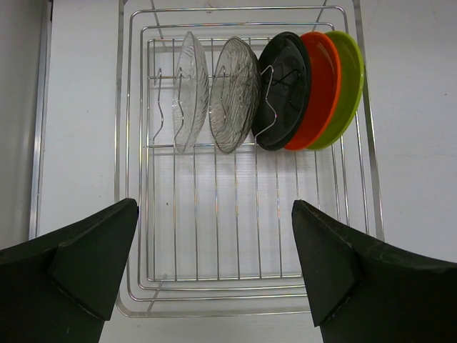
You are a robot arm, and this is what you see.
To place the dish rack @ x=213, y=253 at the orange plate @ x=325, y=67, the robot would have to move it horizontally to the right in the image.
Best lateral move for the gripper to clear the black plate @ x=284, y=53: left.
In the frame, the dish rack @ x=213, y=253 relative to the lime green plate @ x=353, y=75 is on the left.
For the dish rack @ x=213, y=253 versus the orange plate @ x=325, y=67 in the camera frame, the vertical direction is down.
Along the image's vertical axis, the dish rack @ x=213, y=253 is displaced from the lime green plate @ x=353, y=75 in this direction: down.
